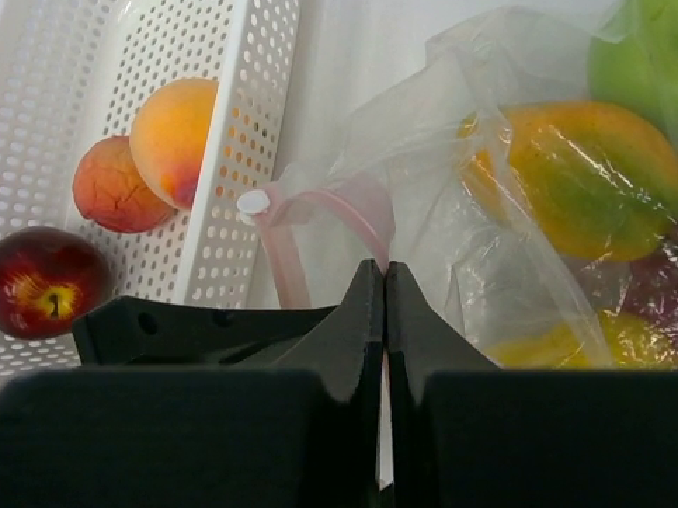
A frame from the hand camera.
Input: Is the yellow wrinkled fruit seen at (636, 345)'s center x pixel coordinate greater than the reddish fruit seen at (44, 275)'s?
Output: yes
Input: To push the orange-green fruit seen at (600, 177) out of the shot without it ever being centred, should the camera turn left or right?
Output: left
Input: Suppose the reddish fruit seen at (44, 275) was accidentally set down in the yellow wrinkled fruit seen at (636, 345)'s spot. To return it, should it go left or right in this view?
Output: left
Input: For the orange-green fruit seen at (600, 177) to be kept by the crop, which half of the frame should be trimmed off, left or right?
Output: left
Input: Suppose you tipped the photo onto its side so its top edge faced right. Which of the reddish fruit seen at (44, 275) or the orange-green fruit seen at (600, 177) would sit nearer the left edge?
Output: the reddish fruit
